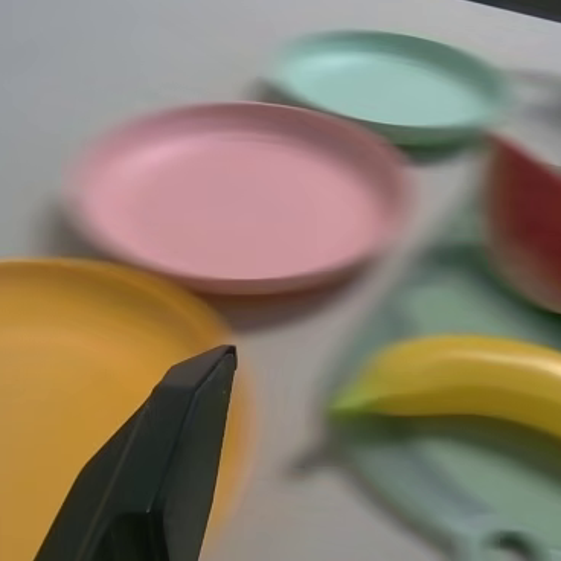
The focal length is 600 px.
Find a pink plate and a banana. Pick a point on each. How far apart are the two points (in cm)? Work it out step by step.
Pink plate: pixel (229, 198), depth ≈ 37.4 cm
Banana: pixel (503, 378), depth ≈ 25.8 cm
Offset across the image ≈ 17.7 cm
Depth offset = 37.4 − 25.8 = 11.6 cm
Straight-line distance = √(offset across the image² + depth offset²) = √(17.7² + 11.6²) = 21.2 cm
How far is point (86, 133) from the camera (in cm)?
41.4
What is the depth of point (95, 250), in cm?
32.5
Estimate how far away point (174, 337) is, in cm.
28.4
